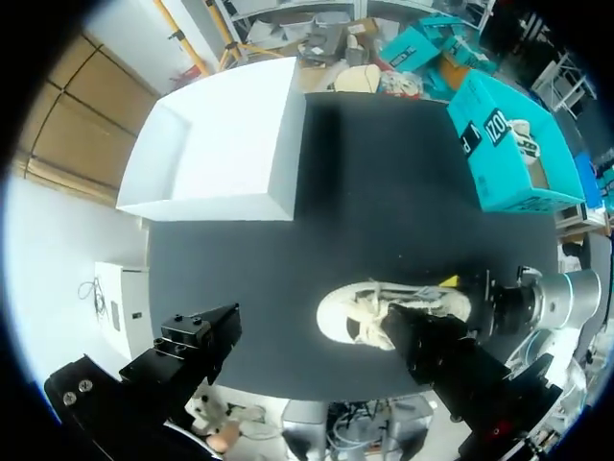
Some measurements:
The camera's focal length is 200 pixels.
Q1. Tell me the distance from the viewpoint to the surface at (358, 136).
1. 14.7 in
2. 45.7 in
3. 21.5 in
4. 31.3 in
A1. 1.

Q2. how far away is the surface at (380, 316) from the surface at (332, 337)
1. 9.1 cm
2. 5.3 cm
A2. 1.

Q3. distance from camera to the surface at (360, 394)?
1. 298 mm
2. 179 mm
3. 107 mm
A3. 1.

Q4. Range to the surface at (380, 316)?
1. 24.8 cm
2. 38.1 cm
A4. 1.

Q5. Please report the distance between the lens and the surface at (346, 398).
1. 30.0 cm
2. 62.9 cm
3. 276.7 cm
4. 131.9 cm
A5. 1.

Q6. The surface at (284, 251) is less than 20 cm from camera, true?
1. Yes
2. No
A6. 2.

